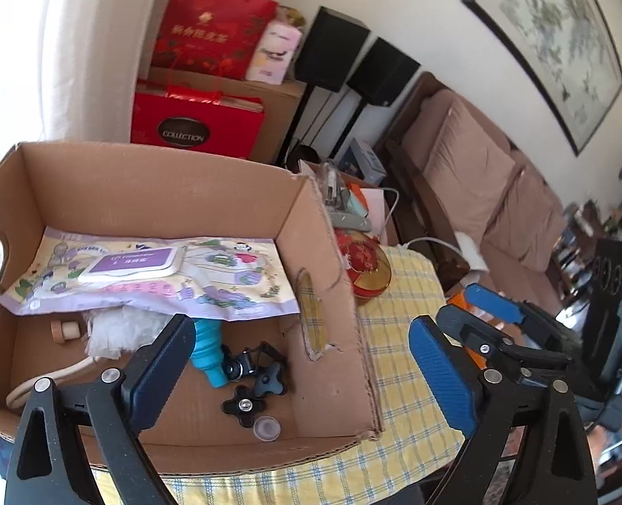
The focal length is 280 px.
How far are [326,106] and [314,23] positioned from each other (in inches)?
16.84

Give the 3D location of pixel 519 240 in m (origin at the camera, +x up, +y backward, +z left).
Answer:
(0.055, -1.351, -1.298)

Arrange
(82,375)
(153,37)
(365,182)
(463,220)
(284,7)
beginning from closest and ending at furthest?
(82,375) → (153,37) → (284,7) → (365,182) → (463,220)

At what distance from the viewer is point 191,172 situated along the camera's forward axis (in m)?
0.244

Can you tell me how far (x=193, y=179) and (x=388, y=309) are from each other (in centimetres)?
34.0

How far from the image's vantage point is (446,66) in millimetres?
874

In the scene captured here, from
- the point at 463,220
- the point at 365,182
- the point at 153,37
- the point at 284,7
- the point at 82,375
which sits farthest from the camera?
the point at 463,220

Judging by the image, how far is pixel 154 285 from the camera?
0.694ft

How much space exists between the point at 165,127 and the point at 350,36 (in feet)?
1.700

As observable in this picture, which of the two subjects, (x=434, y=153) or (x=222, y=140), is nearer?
(x=222, y=140)

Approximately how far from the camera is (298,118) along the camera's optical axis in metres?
0.844

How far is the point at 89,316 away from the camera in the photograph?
188mm

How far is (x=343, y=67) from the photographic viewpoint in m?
0.636

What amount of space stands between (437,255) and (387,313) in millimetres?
373

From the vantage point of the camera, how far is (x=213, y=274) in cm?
24.8

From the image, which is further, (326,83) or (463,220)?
(463,220)

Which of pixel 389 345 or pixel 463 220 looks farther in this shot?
pixel 463 220

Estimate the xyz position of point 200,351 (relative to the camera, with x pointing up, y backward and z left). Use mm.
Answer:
(-93, -229, 101)

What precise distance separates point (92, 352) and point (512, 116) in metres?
1.783

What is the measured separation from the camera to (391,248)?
1.718 feet

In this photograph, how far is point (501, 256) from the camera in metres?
1.319

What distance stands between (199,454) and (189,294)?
0.138 meters

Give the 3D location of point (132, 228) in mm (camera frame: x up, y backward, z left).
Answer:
(27, -281, 214)
